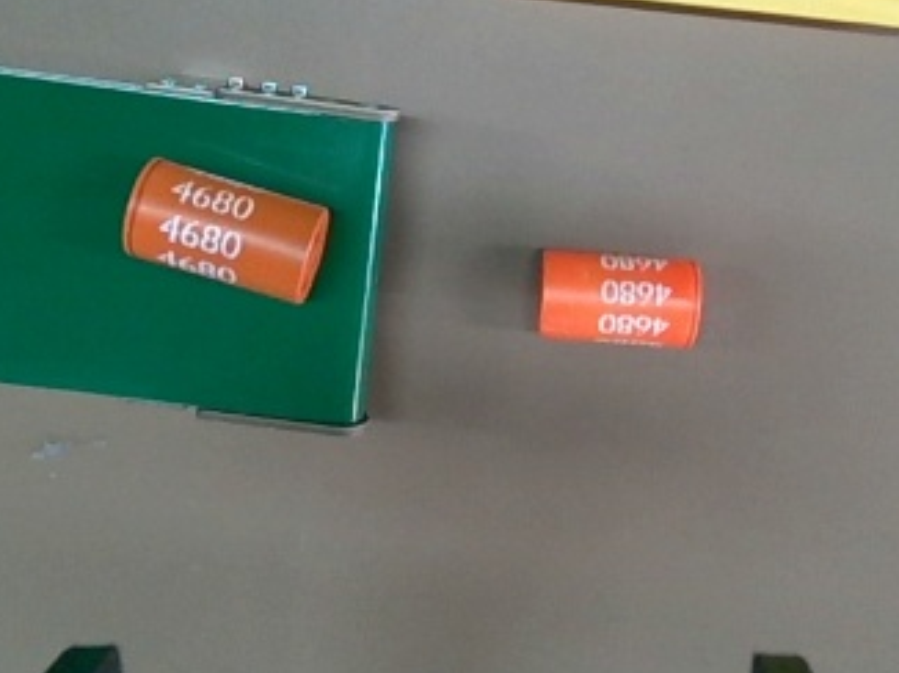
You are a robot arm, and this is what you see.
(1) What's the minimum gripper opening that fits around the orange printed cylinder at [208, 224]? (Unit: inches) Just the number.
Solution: 1.7
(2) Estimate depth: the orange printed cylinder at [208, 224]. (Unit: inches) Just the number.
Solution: 19.0
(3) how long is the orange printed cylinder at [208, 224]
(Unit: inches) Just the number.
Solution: 3.5
